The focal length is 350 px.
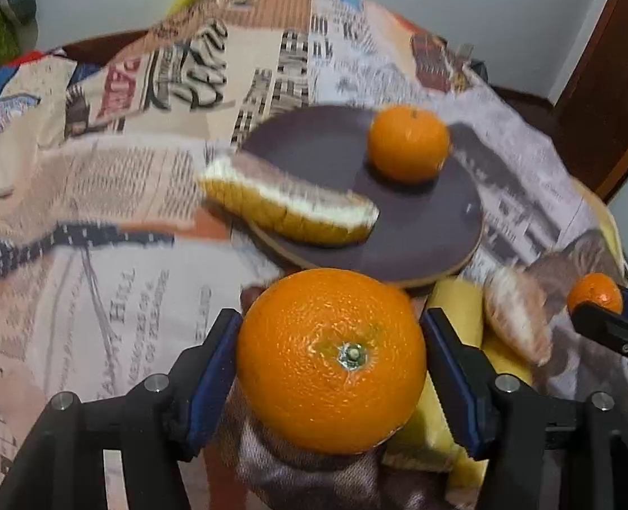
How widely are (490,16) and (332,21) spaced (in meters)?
1.476

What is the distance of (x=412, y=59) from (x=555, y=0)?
71.06 inches

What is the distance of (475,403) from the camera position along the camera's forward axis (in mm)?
70

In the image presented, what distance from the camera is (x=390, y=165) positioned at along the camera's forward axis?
250mm

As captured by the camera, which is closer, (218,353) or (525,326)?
(218,353)

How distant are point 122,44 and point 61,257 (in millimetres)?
791

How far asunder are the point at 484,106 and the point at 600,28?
2029 mm

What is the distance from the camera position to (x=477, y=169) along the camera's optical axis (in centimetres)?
30.3

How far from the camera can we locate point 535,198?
0.305 metres

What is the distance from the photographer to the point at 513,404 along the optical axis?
6.5 cm

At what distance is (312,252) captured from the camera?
21.4 centimetres

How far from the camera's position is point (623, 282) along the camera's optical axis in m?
0.270

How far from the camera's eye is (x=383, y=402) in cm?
8.9

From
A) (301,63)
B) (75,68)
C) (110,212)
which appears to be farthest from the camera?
(75,68)

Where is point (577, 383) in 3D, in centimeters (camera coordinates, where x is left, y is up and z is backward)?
(-17.9, -9.4, -17.7)

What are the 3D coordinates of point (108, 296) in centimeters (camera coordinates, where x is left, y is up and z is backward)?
(11.4, -2.5, -16.8)

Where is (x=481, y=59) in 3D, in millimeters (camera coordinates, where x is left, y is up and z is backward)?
(-945, 1097, -1565)

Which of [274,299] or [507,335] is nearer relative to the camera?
[274,299]

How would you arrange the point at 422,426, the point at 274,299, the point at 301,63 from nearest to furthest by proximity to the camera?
the point at 274,299 < the point at 422,426 < the point at 301,63

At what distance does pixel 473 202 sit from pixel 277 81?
28.4 centimetres

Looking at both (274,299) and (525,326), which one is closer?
(274,299)

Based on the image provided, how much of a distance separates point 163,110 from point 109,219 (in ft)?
0.463

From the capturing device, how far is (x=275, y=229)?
20.7cm
